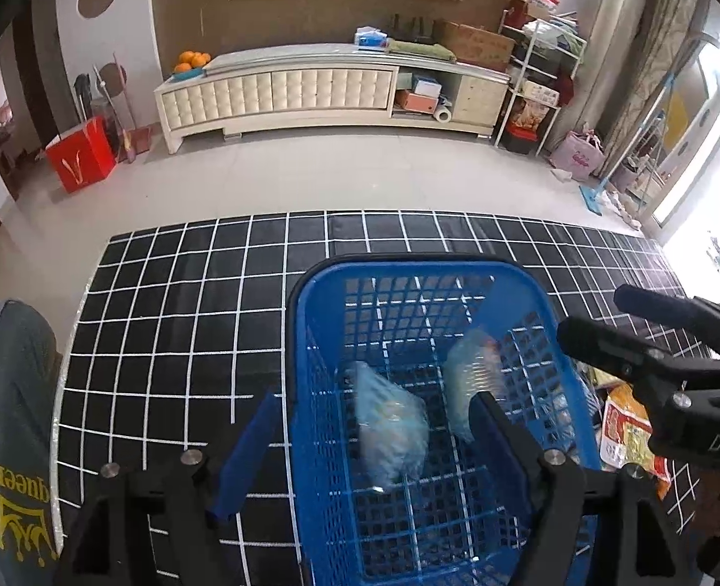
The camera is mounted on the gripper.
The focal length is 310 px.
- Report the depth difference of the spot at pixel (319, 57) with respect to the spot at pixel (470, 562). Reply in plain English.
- Behind the spot at pixel (470, 562), at a greater camera distance, sits the spot at pixel (319, 57), by 86.1 centimetres.
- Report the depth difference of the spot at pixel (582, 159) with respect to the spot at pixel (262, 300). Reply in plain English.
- Behind the spot at pixel (262, 300), at a greater camera distance, sits the spot at pixel (582, 159), by 97.0 centimetres.
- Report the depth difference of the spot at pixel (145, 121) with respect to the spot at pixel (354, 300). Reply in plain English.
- Behind the spot at pixel (354, 300), at a greater camera distance, sits the spot at pixel (145, 121), by 109.4 centimetres.
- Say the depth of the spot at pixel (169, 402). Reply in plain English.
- The spot at pixel (169, 402) sits 25.5 centimetres from the camera.
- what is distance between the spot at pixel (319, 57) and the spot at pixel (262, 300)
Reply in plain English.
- From the spot at pixel (319, 57) to the spot at pixel (262, 300) it is 125.7 centimetres.
